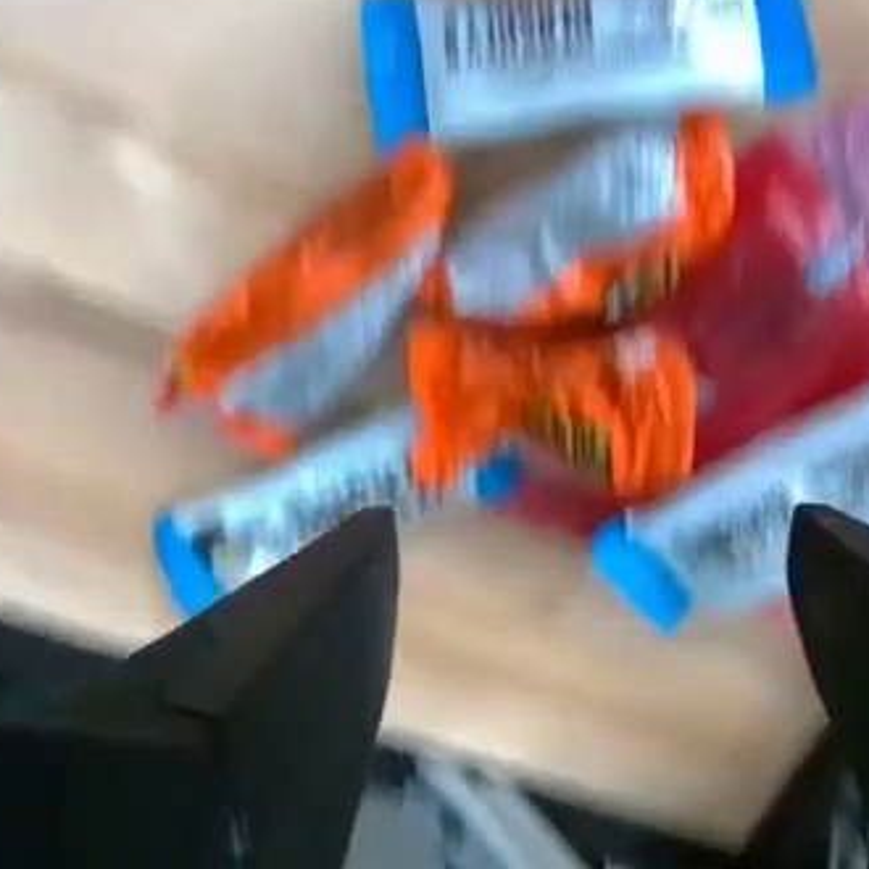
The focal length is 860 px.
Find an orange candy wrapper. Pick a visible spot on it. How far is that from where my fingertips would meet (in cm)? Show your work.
Where the fingertips would meet: at (610, 541), depth ≈ 10.9 cm
Orange candy wrapper: at (277, 346), depth ≈ 18.7 cm
Ahead = object depth - fingertip depth = 18.7 - 10.9 = 7.8 cm
Right of the fingertips ≈ -6.5 cm
Down from the fingertips ≈ -2.9 cm
Distance = √(ahead² + right² + down²) = √(7.8² + (-6.5)² + (-2.9)²) = 10.6 cm
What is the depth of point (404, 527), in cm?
22.6
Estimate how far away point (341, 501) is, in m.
0.204
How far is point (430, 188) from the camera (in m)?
0.176
